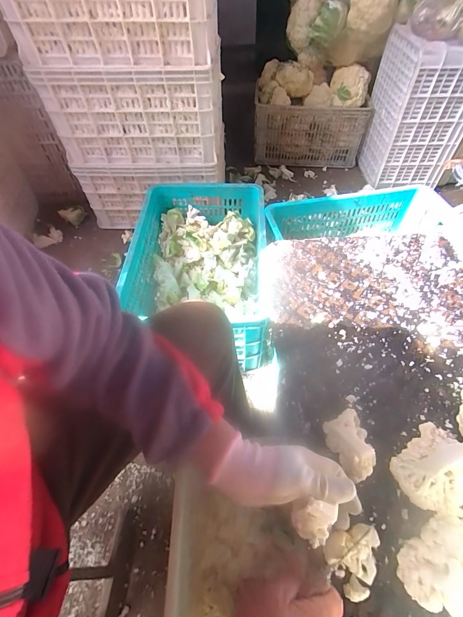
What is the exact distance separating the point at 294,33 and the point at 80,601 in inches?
76.84

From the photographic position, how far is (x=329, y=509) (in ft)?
0.879

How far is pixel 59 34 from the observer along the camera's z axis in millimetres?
773

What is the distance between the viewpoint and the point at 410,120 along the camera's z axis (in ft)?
3.835

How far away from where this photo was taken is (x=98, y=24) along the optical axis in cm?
76.2

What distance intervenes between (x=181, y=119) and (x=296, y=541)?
42.84 inches

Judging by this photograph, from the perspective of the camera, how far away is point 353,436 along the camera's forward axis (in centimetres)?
35.5

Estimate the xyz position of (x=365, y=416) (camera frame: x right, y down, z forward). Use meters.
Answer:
(0.193, 0.154, 0.417)

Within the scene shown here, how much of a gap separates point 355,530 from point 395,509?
0.071 metres

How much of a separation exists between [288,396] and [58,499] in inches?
12.04

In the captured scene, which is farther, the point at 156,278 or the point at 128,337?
the point at 156,278

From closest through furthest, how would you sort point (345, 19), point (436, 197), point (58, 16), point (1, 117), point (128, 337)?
point (128, 337), point (58, 16), point (436, 197), point (1, 117), point (345, 19)

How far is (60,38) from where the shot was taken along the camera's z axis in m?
0.778

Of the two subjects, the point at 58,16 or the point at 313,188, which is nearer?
the point at 58,16

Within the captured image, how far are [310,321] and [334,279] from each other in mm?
114

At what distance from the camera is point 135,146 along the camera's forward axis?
38.86 inches

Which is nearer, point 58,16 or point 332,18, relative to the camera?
point 58,16

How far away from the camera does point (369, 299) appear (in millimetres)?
542

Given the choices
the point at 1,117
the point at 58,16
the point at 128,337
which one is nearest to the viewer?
the point at 128,337

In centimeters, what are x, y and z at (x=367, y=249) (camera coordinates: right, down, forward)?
(29.0, -12.5, 62.3)

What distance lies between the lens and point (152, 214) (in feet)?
3.145

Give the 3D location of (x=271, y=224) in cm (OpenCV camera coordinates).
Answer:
(11.6, -23.2, 83.8)

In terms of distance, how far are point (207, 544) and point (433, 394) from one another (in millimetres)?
466
